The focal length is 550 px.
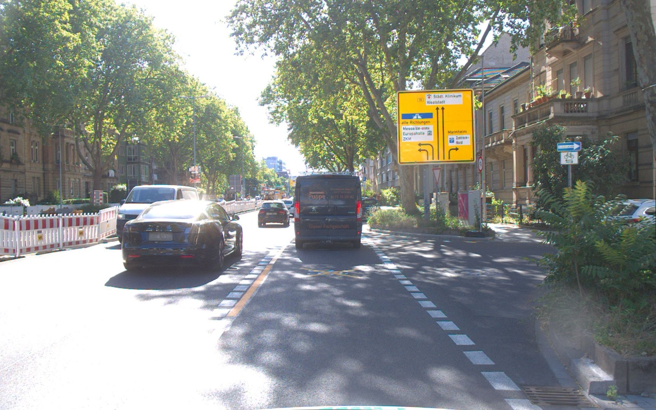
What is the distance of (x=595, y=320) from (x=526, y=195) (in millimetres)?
24681

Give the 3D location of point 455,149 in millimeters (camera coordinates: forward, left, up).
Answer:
(24163, -5355, 2187)

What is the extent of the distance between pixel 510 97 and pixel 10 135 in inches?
1924

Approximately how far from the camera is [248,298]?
8517 millimetres

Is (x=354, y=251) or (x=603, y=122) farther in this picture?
(x=603, y=122)

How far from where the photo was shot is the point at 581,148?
22682mm

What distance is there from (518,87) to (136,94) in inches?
1303

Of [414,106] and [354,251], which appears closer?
[354,251]

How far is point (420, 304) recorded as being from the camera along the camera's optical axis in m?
8.22

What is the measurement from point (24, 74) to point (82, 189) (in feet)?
146

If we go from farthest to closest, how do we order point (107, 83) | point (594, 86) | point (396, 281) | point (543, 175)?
point (107, 83)
point (594, 86)
point (543, 175)
point (396, 281)

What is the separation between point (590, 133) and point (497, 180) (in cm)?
1627

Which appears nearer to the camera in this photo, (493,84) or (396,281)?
(396,281)

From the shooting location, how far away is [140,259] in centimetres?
1021

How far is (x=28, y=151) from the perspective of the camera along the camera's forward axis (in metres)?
60.0

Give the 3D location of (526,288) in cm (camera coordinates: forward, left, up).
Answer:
(973, -341, -146)

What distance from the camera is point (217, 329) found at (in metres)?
6.48

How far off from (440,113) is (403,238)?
21.7ft

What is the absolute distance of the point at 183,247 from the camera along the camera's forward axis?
33.6 ft

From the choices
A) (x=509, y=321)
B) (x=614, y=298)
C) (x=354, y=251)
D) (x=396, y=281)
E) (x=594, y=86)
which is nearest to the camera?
(x=614, y=298)

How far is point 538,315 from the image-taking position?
24.4ft

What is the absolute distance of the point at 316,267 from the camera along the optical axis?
12.4m

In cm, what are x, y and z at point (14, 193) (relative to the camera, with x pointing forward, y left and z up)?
(5654, 3271, 76)
